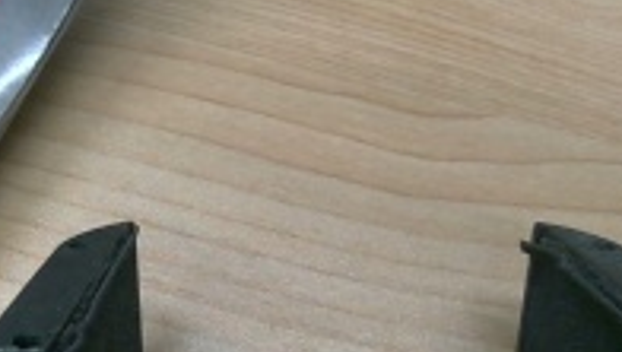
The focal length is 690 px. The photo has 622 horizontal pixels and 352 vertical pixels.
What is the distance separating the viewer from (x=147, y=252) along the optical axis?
0.12m

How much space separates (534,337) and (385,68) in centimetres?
6.8

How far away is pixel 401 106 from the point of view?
0.14 m

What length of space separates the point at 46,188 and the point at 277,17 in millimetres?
60

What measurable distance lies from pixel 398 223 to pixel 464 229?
1.2cm

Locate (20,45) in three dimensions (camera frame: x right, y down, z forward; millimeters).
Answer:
(-52, -23, 121)

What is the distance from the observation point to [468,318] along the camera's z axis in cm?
11.2

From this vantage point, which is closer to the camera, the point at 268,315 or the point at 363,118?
the point at 268,315

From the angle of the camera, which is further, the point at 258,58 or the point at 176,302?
the point at 258,58

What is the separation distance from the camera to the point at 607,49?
0.15 metres

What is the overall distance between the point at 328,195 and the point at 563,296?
0.05 meters

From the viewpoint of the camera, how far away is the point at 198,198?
0.12m

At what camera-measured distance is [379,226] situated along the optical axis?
0.12m

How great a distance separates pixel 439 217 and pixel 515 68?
0.04 m

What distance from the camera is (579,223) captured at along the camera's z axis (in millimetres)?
123

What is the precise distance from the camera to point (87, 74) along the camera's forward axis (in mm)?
137

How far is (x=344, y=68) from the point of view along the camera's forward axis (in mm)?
140

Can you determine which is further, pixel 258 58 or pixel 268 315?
pixel 258 58

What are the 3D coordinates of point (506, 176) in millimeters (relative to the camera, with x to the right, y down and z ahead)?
(35, 0, 128)

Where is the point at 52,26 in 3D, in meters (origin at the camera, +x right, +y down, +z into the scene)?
(-0.047, -0.027, 0.123)

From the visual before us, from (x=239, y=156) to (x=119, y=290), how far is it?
52 millimetres
